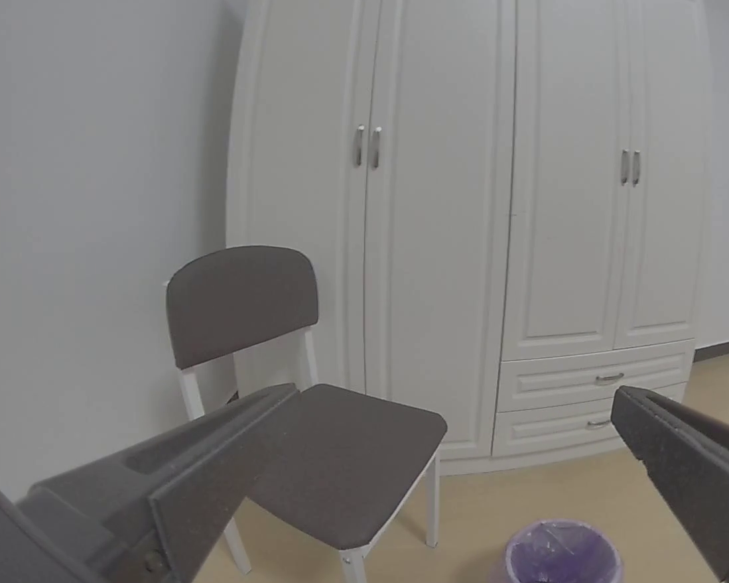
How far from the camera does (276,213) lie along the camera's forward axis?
0.93 meters

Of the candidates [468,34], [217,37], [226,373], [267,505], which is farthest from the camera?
[226,373]

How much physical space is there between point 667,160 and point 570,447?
3.472 feet

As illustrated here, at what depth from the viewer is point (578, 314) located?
923mm

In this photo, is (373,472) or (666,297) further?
(666,297)

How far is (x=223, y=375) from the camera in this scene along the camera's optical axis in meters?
1.33

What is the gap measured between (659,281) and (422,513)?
106.2cm

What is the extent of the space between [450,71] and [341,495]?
0.99 m

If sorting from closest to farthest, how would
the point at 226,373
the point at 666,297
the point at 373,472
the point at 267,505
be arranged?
the point at 267,505
the point at 373,472
the point at 666,297
the point at 226,373

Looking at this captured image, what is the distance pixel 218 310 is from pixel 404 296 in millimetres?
482

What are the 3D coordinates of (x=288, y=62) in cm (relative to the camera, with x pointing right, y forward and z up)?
(-23.8, 82.3, 60.6)

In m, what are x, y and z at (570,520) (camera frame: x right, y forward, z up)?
(0.409, 0.615, -0.535)

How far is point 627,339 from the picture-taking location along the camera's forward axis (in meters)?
0.93

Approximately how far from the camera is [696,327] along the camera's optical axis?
0.89m

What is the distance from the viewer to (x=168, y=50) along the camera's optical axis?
0.82 meters

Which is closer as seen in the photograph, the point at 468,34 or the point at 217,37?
the point at 468,34

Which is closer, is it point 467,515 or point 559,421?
point 467,515

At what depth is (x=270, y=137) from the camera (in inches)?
34.75

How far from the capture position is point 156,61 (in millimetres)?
792

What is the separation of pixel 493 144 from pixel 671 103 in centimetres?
66.8

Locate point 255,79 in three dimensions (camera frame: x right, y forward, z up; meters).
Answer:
(-0.332, 0.845, 0.562)

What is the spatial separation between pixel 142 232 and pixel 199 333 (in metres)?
0.47

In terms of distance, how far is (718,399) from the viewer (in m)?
1.11
